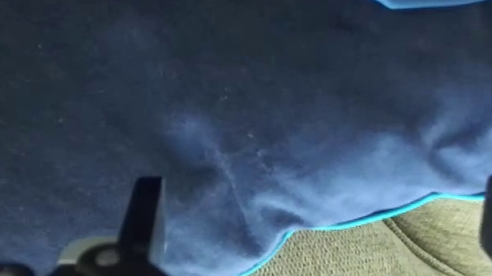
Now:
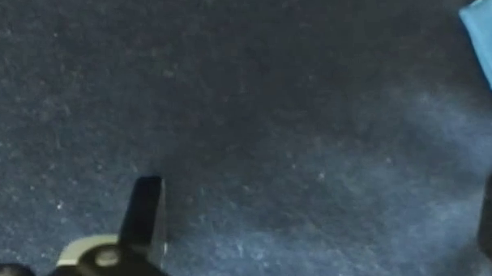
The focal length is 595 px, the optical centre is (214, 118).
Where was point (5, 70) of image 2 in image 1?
out of view
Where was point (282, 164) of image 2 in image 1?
[189, 14]
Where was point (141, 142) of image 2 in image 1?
[95, 3]
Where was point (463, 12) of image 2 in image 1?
out of view
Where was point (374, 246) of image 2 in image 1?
[250, 66]
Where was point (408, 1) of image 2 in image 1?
out of view
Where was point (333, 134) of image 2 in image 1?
out of view
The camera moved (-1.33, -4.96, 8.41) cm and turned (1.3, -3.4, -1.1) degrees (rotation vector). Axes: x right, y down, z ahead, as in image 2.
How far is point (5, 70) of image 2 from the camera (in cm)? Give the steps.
Same point in image 1: out of view, so can't triangulate
Depth by eye ≈ 17.3 cm
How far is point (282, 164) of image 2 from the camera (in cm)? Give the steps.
Same point in image 1: (189, 14)
Lens distortion: small
Without the rotation = (189, 14) rotated by (-1.3, 3.4, 1.1) degrees = (226, 28)
Parallax in y = 28 - 164 = -136 px
Pixels from centre = 28 - 118 = -90 px
Depth = (focal length × move down - pixels from centre × move ahead) / parallax = (595 × (-4.96) - (-90) × 8.41) / (-136) = (-2951.2 - (-756.9)) / (-136) = -2194.3 / (-136) = 16.1 cm
